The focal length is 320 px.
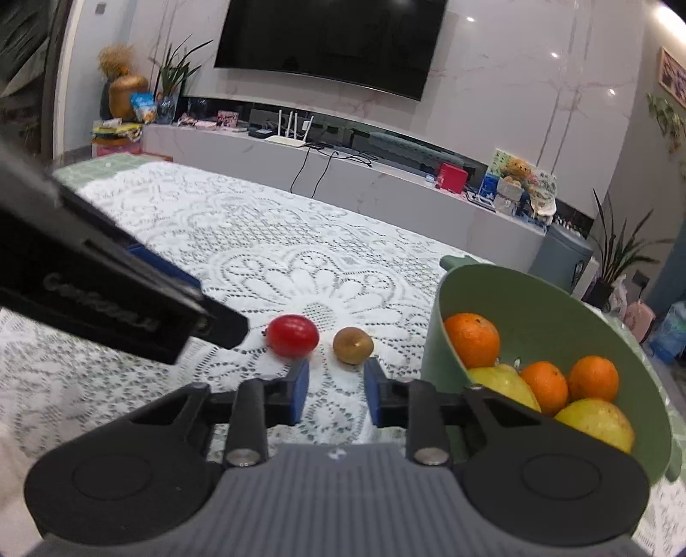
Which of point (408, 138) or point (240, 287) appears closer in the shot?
point (240, 287)

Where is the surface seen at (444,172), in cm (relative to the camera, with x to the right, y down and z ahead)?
(52.4, -57.8, 146.1)

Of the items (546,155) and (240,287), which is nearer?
(240,287)

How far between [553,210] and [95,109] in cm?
331.1

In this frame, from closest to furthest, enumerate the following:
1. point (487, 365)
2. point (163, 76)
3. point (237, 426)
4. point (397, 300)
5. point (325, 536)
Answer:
1. point (325, 536)
2. point (237, 426)
3. point (487, 365)
4. point (397, 300)
5. point (163, 76)

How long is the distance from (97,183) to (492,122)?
5.569 feet

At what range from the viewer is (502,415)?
0.075m

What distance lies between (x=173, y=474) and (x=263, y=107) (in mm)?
2000

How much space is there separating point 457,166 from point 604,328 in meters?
1.583

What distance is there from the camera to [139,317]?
70 millimetres

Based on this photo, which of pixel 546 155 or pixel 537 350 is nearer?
pixel 537 350

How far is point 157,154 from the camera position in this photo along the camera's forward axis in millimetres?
1668

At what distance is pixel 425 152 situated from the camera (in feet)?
5.255

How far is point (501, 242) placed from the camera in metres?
1.413

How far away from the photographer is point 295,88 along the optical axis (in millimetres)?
1542

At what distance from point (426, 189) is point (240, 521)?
4.981 feet

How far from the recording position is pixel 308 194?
1563 millimetres

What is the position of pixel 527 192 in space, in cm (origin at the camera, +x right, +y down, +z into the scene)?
(99.6, -50.9, 142.9)

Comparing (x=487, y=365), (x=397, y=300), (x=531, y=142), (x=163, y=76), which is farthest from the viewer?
(x=163, y=76)

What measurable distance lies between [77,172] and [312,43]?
143.0 cm

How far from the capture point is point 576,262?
43.48 inches

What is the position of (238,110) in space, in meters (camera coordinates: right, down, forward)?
(-0.632, -1.119, 1.729)

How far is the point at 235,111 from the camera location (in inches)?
68.58
